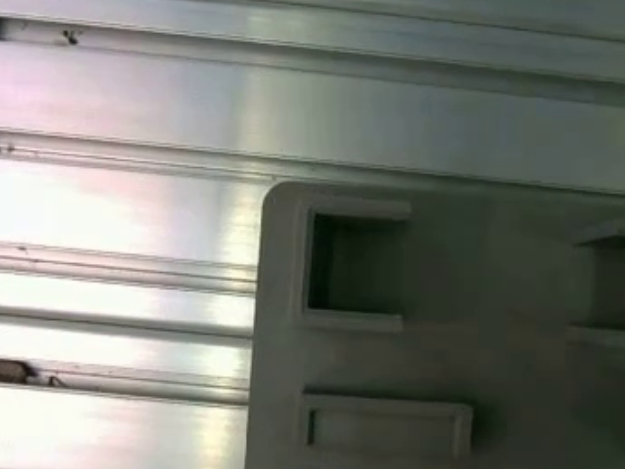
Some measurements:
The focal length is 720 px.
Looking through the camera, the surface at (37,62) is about 262 mm away.
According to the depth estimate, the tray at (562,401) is 240 mm from the camera.
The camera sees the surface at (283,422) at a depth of 242 mm.
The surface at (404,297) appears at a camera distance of 245 mm.
